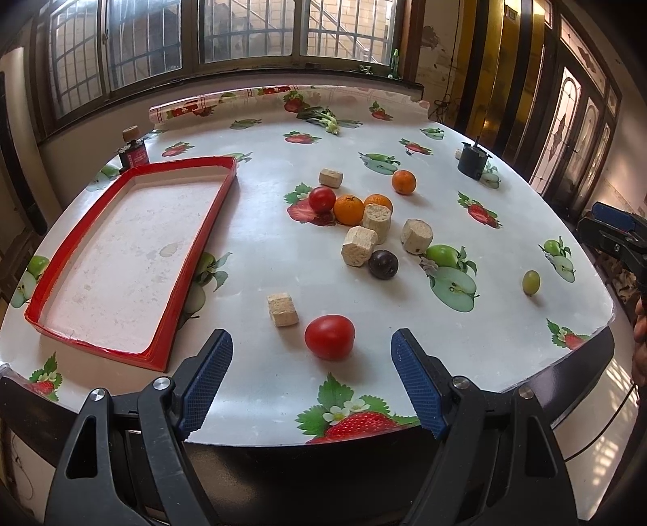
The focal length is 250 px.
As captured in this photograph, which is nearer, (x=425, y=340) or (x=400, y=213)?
(x=425, y=340)

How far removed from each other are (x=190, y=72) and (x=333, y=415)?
1.692 metres

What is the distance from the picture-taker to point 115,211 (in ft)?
0.924

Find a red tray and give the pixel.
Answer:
(193,231)

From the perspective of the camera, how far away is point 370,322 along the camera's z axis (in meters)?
0.192

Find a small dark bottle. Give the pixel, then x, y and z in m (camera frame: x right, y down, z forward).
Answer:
[132,152], at (-0.329, -0.209, 0.339)

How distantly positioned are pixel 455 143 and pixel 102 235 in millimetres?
788

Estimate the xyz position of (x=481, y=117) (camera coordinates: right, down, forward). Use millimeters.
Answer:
(1005, -872, 1012)

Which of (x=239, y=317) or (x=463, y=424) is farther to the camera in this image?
(x=239, y=317)

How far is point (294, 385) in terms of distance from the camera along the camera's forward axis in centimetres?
15.5

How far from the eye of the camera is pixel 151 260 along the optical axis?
0.726ft

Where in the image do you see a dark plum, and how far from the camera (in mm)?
(383, 264), 207 mm

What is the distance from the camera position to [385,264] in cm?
20.7

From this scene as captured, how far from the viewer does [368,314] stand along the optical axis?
197mm

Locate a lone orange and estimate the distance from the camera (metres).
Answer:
(403, 182), 0.316 metres

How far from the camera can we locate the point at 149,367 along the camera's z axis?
14.0cm

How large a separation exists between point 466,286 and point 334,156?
0.994 ft

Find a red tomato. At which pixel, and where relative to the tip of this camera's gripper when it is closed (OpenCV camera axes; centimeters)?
(330, 337), offset (1.3, 1.1, 2.5)

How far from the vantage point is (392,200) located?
12.53 inches

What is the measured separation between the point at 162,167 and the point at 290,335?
33.4 centimetres

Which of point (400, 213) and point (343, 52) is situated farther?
point (343, 52)

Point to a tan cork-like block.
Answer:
[283, 309]

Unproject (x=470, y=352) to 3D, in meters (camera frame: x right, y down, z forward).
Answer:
(0.137, 0.074, 0.172)
